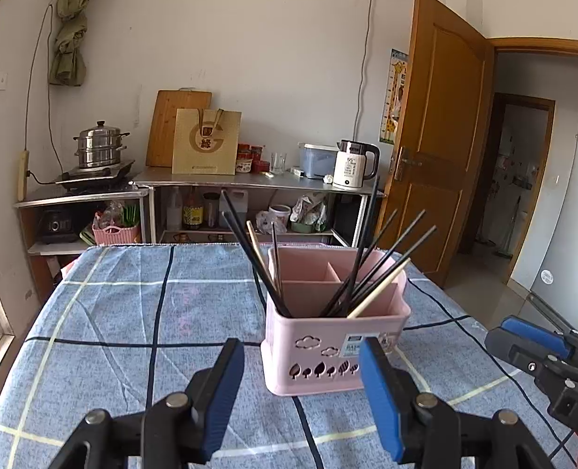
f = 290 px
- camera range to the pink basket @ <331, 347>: 27.4 cm
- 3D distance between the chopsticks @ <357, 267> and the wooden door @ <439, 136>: 147.3 cm
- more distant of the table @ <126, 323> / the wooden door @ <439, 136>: the wooden door
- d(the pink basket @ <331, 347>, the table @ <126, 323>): 28.5 cm
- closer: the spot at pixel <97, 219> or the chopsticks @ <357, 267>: the chopsticks @ <357, 267>
